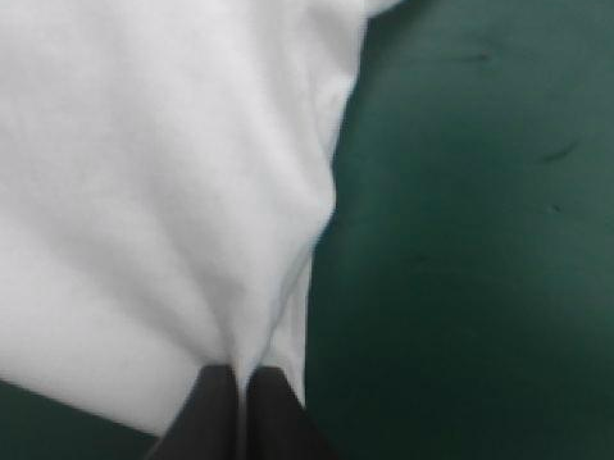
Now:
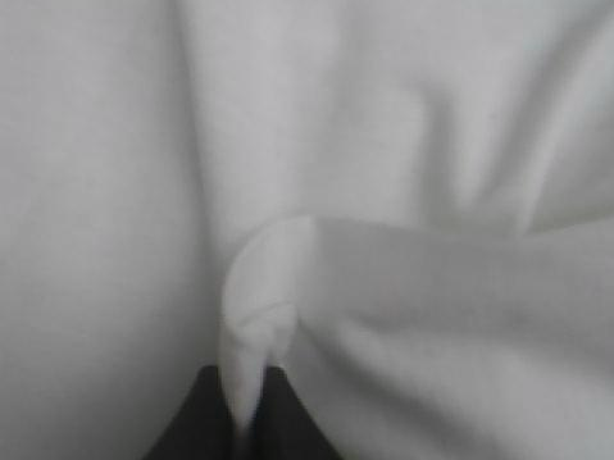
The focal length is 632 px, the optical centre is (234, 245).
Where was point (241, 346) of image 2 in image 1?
moved
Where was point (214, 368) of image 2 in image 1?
on the gripper
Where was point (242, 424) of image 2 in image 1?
on the gripper
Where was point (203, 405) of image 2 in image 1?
on the gripper
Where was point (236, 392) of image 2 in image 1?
on the gripper
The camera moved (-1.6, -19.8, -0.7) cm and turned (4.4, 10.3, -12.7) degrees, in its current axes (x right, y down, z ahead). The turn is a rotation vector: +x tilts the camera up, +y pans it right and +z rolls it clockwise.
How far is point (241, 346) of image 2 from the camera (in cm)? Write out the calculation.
Match in image 1: it moved, so can't triangulate
Depth ≈ 12.0 cm
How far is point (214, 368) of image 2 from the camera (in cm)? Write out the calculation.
Match in image 1: it moves with the camera, so can't triangulate
Depth ≈ 11.8 cm
